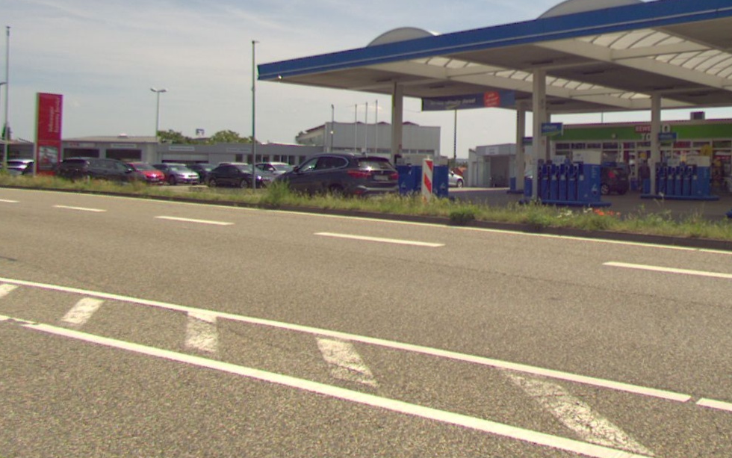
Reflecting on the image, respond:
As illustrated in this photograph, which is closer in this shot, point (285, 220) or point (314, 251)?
point (314, 251)

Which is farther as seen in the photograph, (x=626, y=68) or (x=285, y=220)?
(x=626, y=68)

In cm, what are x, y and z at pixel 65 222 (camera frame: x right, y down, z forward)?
(-627, -20, 1697)

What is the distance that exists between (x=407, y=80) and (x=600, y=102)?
40.0ft

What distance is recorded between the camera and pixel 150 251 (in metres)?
11.8

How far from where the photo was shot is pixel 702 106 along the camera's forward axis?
38226 millimetres

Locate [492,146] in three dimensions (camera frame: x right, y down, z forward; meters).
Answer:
(10.07, -6.32, 58.33)

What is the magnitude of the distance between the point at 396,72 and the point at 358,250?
20.1 m

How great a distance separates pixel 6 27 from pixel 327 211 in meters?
29.8

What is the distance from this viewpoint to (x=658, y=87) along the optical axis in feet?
101

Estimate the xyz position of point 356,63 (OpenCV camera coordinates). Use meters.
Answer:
(-0.32, -5.97, 27.61)

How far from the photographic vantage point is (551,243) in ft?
36.1

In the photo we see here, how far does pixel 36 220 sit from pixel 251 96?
25046mm

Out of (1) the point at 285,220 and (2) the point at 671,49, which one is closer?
(1) the point at 285,220

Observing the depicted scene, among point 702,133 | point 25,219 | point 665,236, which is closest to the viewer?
point 665,236

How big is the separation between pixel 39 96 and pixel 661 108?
28908 millimetres

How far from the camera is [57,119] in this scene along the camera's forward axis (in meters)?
37.4

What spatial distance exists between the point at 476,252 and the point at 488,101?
65.7 ft

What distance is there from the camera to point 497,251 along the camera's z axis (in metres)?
10.3

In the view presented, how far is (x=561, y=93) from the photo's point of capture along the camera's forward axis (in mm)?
35785

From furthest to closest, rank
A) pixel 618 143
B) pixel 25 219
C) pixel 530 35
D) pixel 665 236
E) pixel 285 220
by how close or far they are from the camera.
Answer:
pixel 618 143, pixel 530 35, pixel 25 219, pixel 285 220, pixel 665 236

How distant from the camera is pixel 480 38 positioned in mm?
22710

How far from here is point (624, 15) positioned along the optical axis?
18680 mm
